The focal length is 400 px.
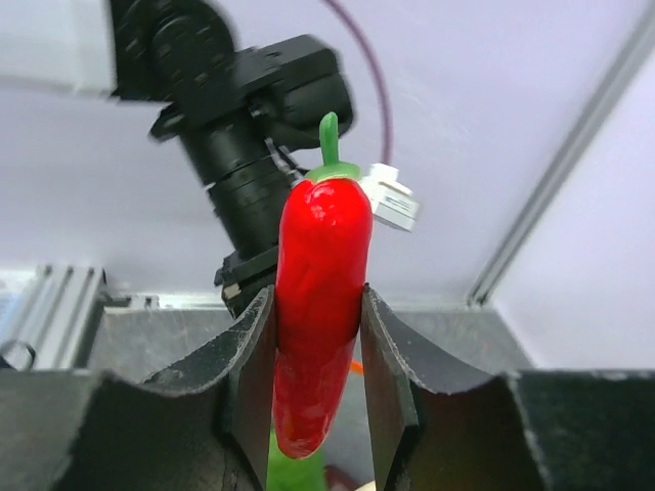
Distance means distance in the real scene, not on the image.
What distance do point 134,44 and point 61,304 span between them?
1.659 feet

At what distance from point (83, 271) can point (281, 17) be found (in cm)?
48.5

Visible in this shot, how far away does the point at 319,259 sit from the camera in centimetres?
12.0

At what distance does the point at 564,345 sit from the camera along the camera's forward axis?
26.43 inches

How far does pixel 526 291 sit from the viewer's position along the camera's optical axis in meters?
0.757

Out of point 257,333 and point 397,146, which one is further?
point 397,146

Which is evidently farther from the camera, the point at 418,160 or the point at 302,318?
the point at 418,160

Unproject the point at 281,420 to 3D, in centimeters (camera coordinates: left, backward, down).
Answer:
(1.7, -15.6, 6.8)

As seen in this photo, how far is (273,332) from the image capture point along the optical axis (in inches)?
5.01

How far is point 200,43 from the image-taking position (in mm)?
213

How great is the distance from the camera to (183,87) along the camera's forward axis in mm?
221

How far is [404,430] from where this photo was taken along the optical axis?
0.229 feet

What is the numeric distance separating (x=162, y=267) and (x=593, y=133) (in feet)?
2.415

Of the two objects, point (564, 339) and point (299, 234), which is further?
point (564, 339)

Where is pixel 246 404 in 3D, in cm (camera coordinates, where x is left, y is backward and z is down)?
(1.6, -8.3, 3.3)

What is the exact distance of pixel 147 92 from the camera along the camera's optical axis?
219 millimetres

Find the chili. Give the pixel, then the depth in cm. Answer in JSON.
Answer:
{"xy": [325, 226], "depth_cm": 11.7}

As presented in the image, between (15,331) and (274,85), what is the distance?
1.689ft
